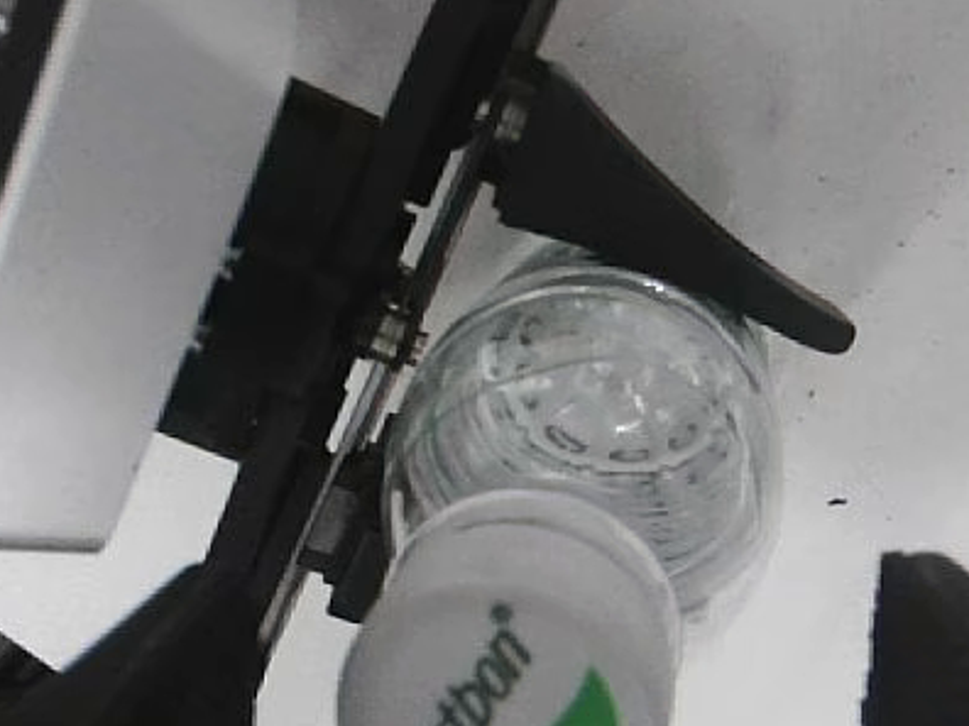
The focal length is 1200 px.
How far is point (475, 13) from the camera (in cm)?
18.7
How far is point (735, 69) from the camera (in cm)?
26.4
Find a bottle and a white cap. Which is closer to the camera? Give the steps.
Bottle: pixel (583, 468), depth ≈ 16.9 cm
White cap: pixel (512, 663), depth ≈ 10.6 cm
Depths: 10.6 < 16.9
Closer: white cap
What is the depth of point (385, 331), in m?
0.187
